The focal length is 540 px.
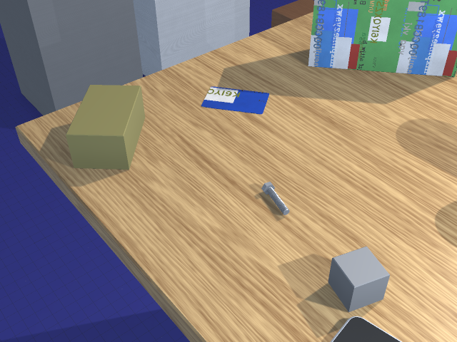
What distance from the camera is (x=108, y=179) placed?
0.627 meters

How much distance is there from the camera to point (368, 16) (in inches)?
29.78

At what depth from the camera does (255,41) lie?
0.887 meters

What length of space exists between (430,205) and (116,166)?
0.357m

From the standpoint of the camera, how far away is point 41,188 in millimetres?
2027

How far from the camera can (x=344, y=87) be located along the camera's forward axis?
2.538 feet

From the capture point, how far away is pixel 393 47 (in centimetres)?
77.9

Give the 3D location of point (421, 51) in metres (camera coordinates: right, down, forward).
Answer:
(0.277, -0.172, 0.776)

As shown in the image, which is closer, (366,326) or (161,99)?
(366,326)

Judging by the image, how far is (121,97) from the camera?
66.7cm

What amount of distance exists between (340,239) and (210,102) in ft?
0.956

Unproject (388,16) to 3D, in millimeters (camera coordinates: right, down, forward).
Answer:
(223, -216, 751)

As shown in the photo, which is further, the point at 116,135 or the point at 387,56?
the point at 387,56

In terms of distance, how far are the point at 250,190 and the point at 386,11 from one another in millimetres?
341

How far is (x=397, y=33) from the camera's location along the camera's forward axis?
764mm

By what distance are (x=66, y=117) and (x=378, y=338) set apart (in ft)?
1.592

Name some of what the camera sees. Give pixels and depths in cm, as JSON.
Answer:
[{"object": "card", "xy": [235, 100], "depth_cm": 75.1}, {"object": "box", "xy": [106, 127], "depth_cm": 61.9}]
